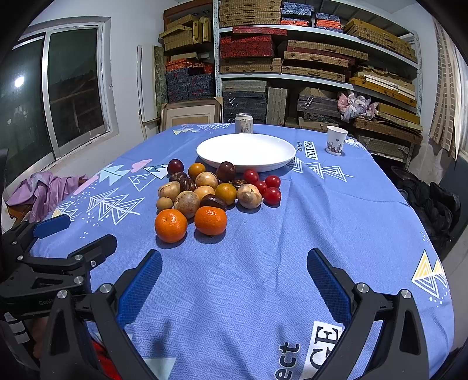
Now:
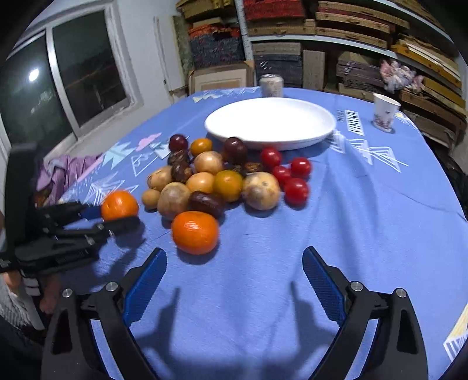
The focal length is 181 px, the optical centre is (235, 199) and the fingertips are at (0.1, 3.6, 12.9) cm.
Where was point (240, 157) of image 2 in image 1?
[231, 176]
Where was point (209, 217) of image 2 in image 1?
[220, 210]
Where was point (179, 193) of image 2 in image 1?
[195, 196]
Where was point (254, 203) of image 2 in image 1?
[246, 203]
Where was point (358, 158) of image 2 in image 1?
[313, 175]
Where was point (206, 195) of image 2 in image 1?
[215, 197]
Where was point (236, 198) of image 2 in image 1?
[232, 202]
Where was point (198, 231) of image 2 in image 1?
[217, 216]
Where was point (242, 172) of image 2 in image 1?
[234, 185]
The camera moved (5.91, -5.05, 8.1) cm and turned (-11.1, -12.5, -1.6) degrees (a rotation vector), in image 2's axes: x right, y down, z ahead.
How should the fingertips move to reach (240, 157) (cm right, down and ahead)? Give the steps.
In image 1: (231, 176)
Lens distortion: small
With the camera's turn undone = (231, 176) rotated by (11.1, 12.5, 1.6) degrees = (273, 138)
Disparity in x = 273 - 240 = 33 px
Pixels from centre = 273 - 235 = 38 px
Depth = (focal length * move right - pixels from centre * move ahead) / disparity = (181 * 5.91 - 38 * 8.1) / 33 = (1069.71 - 307.8) / 33 = 761.91 / 33 = 23.1 cm
Right of the camera ~ 0.7 cm
Down from the camera ~ -5.5 cm
From the fingertips = (right, down, depth) - fingertips = (0.7, -5.5, 23.1) - (0.1, 3.6, 12.9) = (0.6, -9.1, 10.2) cm
If I closed now, would that point be between the fingertips? no
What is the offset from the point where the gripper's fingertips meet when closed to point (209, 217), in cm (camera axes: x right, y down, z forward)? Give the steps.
In image 1: (220, 210)
Lens distortion: small
With the camera's turn undone = (220, 210) rotated by (11.1, 12.5, 1.6) degrees = (260, 175)
Disparity in x = 260 - 209 = 51 px
Pixels from centre = 260 - 235 = 25 px
Depth = (focal length * move right - pixels from centre * move ahead) / disparity = (181 * 5.91 - 25 * 8.1) / 51 = (1069.71 - 202.5) / 51 = 867.21 / 51 = 17.0 cm
Right of the camera = (x - centre x) * depth / focal length = (209 - 235) * 17.0 / 181 = -2.4 cm
Down from the camera = (y - centre y) * depth / focal length = (217 - 199) * 17.0 / 181 = 1.7 cm
From the fingertips = (right, down, depth) - fingertips = (-2.4, 1.7, 17.0) - (0.1, 3.6, 12.9) = (-2.5, -1.9, 4.1) cm
If I closed now, would that point be between the fingertips? no
